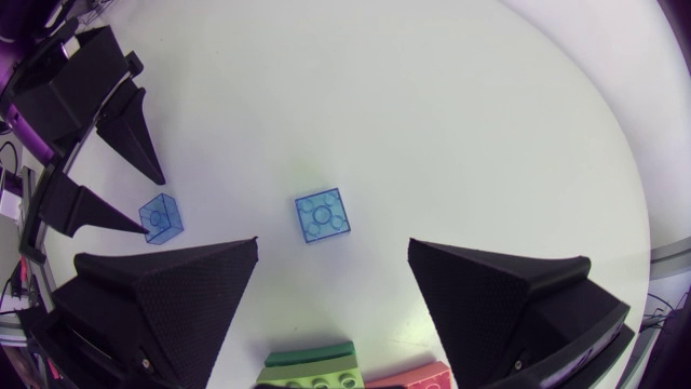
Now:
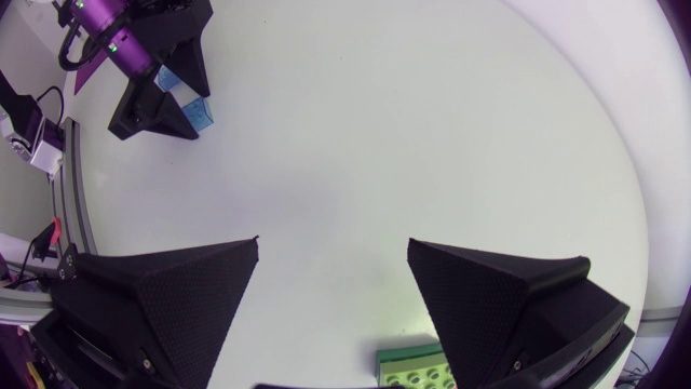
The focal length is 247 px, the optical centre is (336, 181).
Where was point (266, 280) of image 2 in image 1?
hidden
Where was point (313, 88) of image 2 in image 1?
[189, 86]
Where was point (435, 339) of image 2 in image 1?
[343, 339]
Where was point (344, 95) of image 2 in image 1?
[214, 84]
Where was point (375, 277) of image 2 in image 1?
hidden
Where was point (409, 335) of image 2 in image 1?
[306, 335]
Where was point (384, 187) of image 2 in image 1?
[249, 165]
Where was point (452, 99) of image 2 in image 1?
[331, 56]
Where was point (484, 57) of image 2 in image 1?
[377, 9]
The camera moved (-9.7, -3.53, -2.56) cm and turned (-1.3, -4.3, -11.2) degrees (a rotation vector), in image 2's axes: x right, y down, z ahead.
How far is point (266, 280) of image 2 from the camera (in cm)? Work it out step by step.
Same point in image 1: hidden, so can't triangulate
Depth ≈ 20.0 cm
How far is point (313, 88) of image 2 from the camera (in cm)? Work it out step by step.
Same point in image 1: (189, 86)
Lens distortion: too large to triangulate
Depth ≈ 25.7 cm
